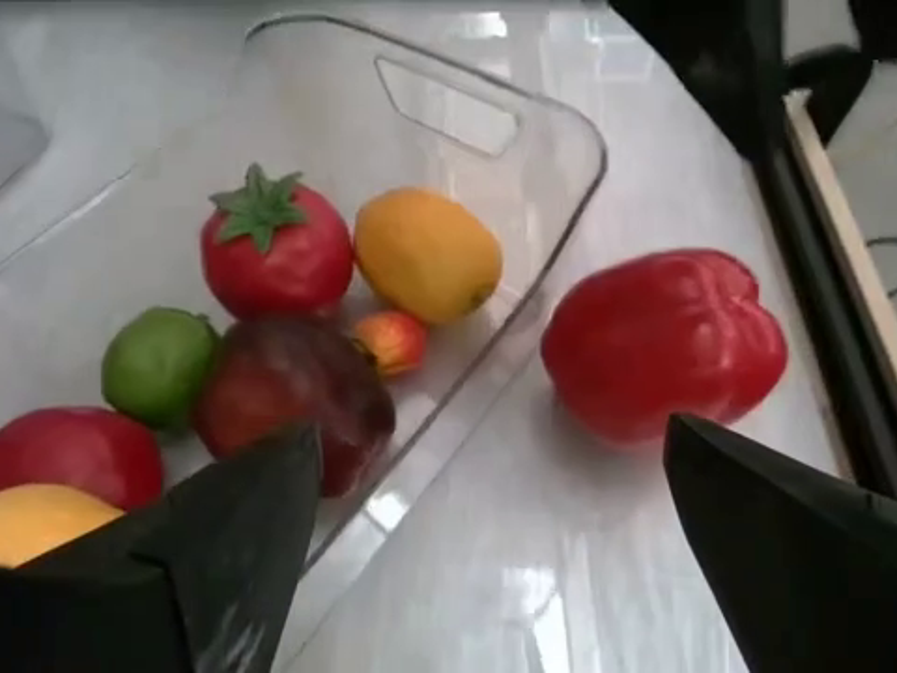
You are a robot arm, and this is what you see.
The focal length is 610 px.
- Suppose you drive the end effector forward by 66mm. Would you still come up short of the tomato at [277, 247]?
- Yep.
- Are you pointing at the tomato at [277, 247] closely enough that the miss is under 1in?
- Nope.
